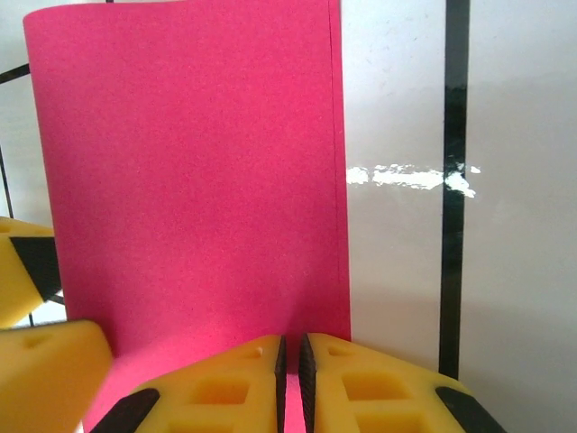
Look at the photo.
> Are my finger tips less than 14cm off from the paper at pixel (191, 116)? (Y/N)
Y.
